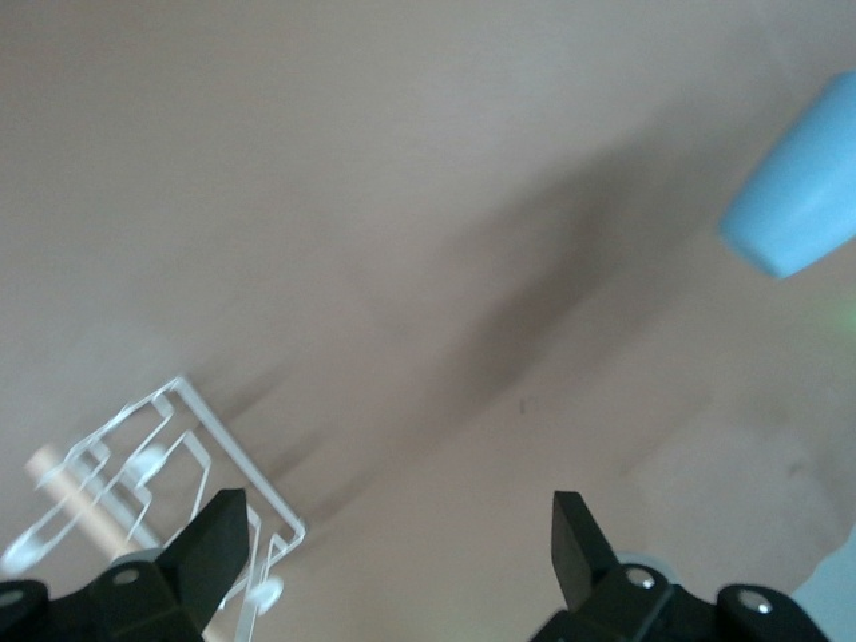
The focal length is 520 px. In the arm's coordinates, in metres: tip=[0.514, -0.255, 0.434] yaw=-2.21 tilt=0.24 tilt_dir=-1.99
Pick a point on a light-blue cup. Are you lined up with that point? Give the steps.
Light-blue cup: pixel (792, 214)
Spot straight below the gripper: (333, 369)
Gap right in the picture ≈ 0.332 m
Gap up in the picture ≈ 0.136 m
Picture right, in the arm's axes = (cos(yaw), sin(yaw)) = (cos(-2.21), sin(-2.21)) = (-0.597, -0.803)
Picture up, in the arm's axes = (-sin(yaw), cos(yaw)) = (0.803, -0.597)
Move = gap right × picture right + gap up × picture up = 0.332 × (-0.597, -0.803) + 0.136 × (0.803, -0.597) = (-0.089, -0.348) m
Goal = tip + move = (0.514, -0.255) + (-0.089, -0.348) = (0.425, -0.603) m
Distance to move = √((-0.089)² + (-0.348)²) = 0.359 m
Lined up (within 0.02 m)? 0.359 ≥ 0.02, so no
